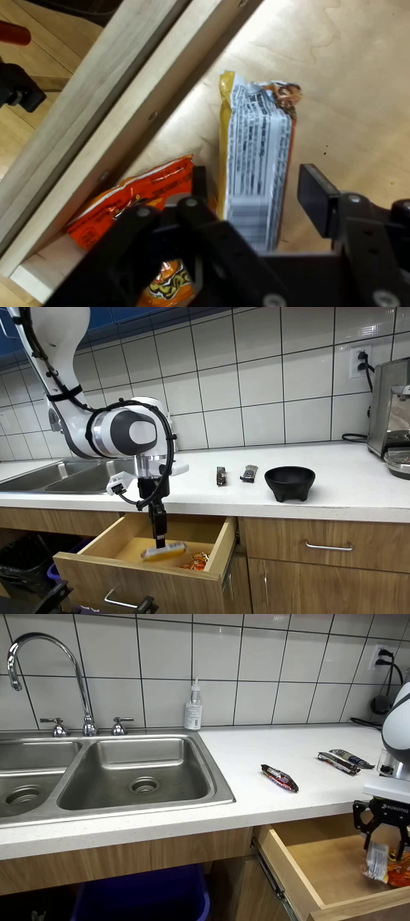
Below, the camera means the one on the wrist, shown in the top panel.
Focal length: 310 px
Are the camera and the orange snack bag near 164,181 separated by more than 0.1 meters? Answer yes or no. Yes
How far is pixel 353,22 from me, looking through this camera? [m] Roughly 0.229 meters
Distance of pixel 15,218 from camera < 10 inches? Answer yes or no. Yes
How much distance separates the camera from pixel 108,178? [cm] Roughly 26.1 centimeters
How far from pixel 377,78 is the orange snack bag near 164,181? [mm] Roughly 178 millimeters
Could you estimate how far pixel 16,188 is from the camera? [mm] Roughly 168 millimeters
